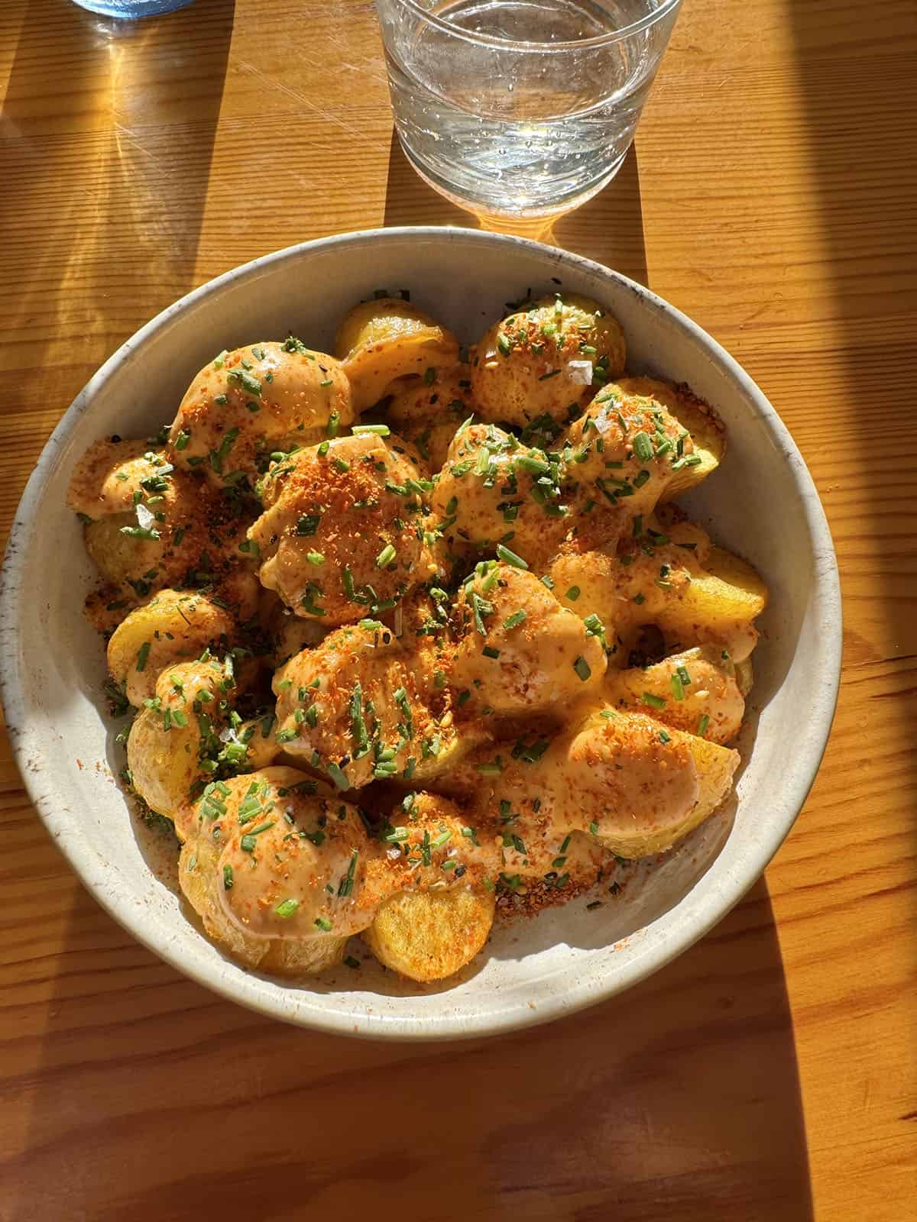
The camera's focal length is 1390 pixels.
Prompt: How long does the glass base near (521,214) measure from end to end (mm)? A rough figure will do.
Response: 55

Prompt: Jaw opening for the roasted potato near (344,531) (mm)? A rough figure will do.
Response: 42

Prompt: depth of the roasted potato near (344,531)
Measure in mm. A rough figure will do.
Response: 298

Prompt: In terms of distance to the camera, which is greater: the glass base near (521,214) or the halved potato near (174,738)?
Response: glass base

